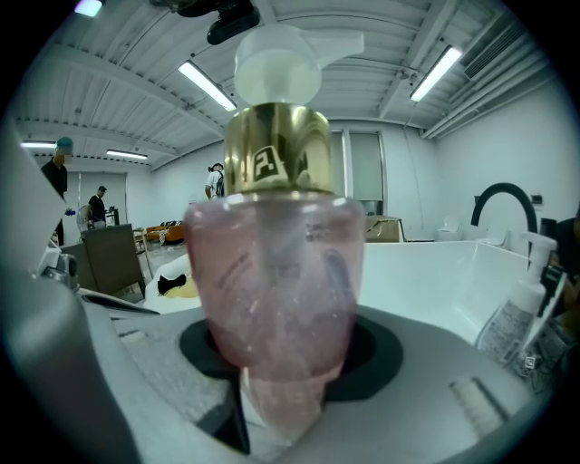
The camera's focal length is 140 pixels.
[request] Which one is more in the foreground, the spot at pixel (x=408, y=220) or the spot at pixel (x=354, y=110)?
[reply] the spot at pixel (x=354, y=110)
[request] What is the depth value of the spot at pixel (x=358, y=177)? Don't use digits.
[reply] two hundred eighty-five centimetres
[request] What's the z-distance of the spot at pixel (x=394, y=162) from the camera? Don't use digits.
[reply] two hundred forty-nine centimetres
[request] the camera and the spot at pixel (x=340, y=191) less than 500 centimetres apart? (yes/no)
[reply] yes
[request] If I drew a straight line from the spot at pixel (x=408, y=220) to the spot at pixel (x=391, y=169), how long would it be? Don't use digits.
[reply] one hundred twenty-five centimetres
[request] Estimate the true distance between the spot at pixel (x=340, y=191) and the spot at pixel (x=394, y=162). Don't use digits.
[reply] one hundred forty-eight centimetres
